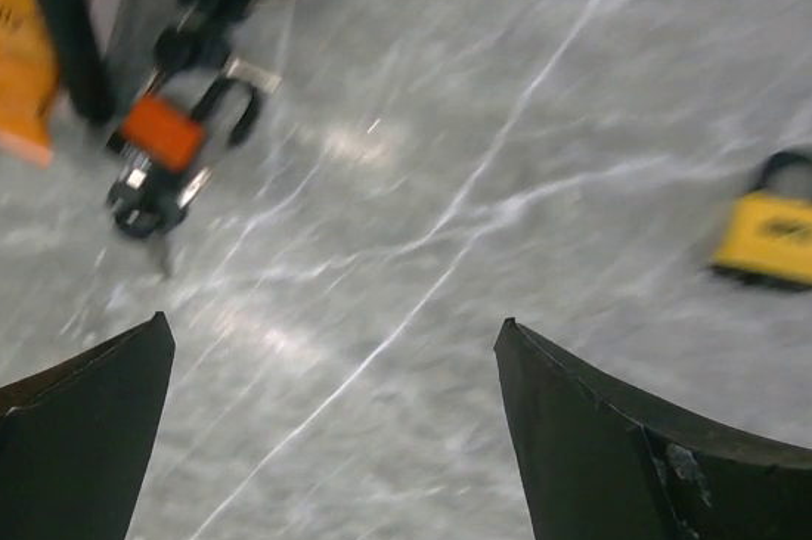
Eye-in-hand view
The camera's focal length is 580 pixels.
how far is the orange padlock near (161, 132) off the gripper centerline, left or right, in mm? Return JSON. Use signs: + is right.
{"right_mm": -108}
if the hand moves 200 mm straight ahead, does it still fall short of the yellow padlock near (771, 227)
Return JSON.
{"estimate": false}
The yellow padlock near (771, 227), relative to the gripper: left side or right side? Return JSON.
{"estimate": "right"}
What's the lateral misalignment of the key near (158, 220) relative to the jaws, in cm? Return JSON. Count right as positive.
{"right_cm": -11.5}
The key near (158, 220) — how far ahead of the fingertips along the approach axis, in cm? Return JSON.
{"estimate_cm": 16.3}
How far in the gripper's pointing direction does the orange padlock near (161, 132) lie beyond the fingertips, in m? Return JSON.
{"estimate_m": 0.190}
